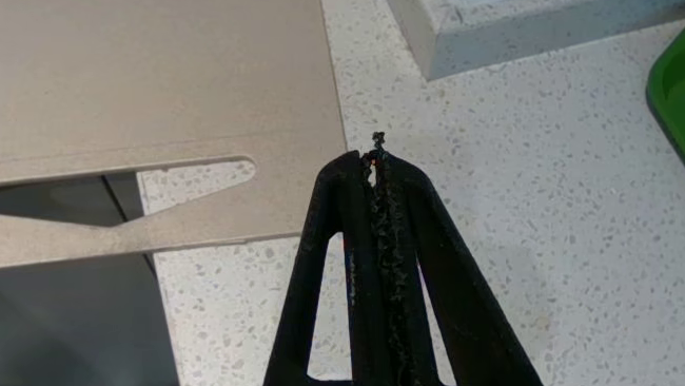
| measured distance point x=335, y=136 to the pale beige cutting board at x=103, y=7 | 16.0 centimeters. |
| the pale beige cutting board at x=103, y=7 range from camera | 39.0 centimeters. |
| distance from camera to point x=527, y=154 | 36.6 centimeters. |
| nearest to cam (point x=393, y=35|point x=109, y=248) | Point x=109, y=248. |
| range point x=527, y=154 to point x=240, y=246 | 15.8 centimeters. |
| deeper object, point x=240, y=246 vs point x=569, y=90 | Point x=569, y=90. |
